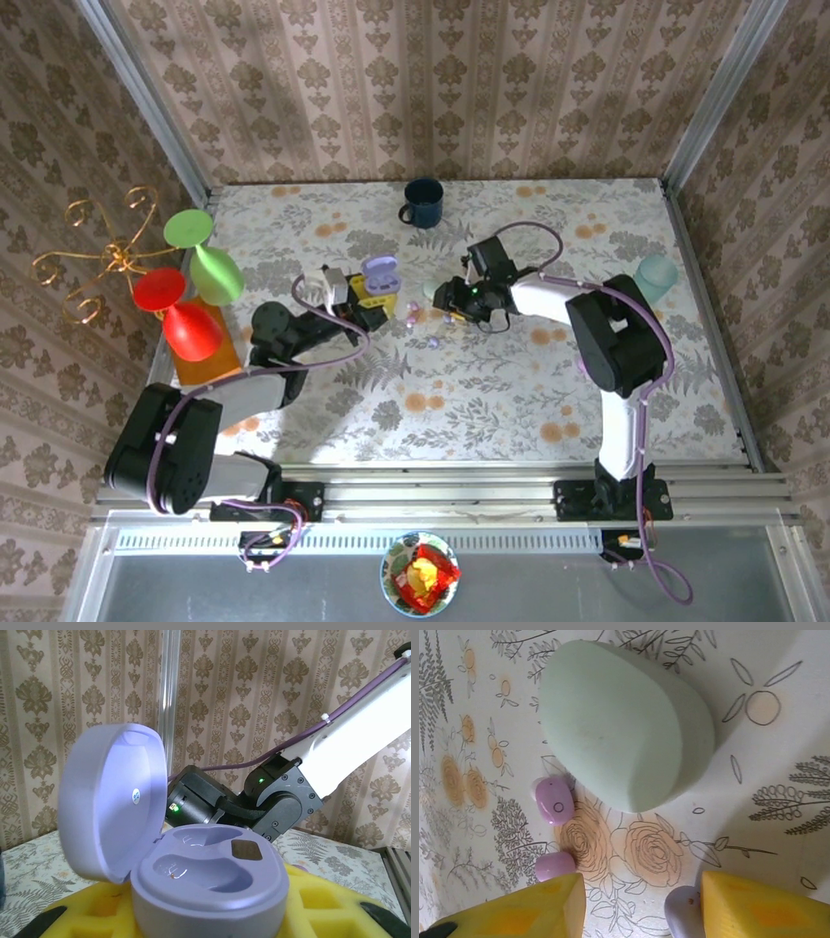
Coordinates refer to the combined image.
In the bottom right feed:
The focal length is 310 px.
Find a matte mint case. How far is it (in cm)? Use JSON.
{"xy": [625, 722], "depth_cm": 7.9}
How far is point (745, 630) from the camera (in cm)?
8.2
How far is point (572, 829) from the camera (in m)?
0.145
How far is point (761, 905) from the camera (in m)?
0.071
